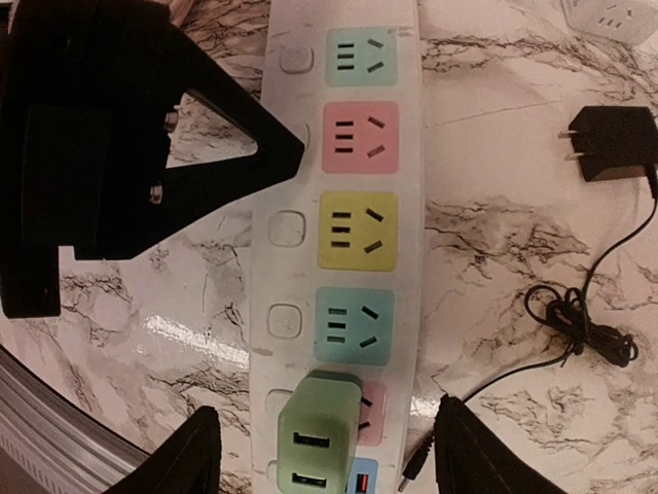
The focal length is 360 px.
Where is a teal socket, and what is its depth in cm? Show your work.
Pixel: (353, 316)
Opposite edges: (315, 324), (392, 328)
Size in pixels = √((392 - 315)² + (328 - 324)²) = 77 px
True size ≈ 3.4 cm
Distance from the camera = focal length · true size / size in pixels = 360 · 3.4 / 77 = 15.9 cm
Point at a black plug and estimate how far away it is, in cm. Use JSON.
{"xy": [613, 138], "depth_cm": 13.0}
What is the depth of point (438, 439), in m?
0.092
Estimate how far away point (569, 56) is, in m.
0.157
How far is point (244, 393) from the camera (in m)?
0.193
